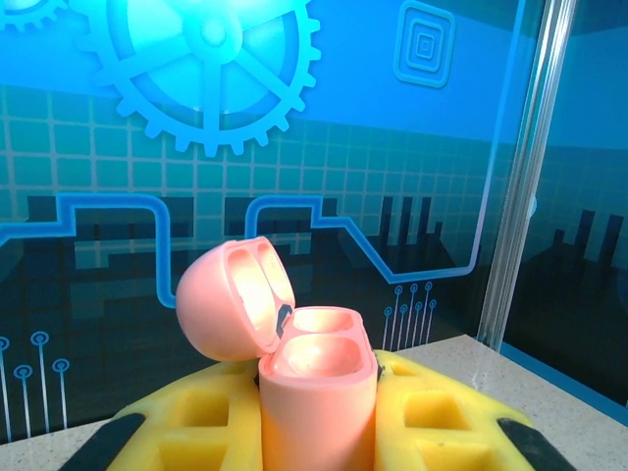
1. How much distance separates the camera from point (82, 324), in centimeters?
Roughly 46.1 cm
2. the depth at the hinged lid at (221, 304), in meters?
Roughly 0.063 m
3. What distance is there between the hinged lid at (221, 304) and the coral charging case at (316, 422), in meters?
Roughly 0.024 m
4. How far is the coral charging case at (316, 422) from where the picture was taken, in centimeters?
Roughly 6.0 cm
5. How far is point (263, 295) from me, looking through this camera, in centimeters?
Roughly 8.2 cm
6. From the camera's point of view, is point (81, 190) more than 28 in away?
No
